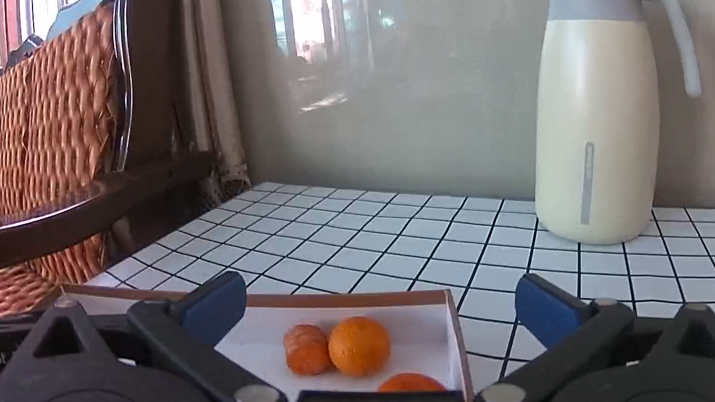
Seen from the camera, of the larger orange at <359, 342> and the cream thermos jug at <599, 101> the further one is the cream thermos jug.
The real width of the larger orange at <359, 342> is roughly 38 mm.
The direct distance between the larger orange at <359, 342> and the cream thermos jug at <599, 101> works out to 287 mm.
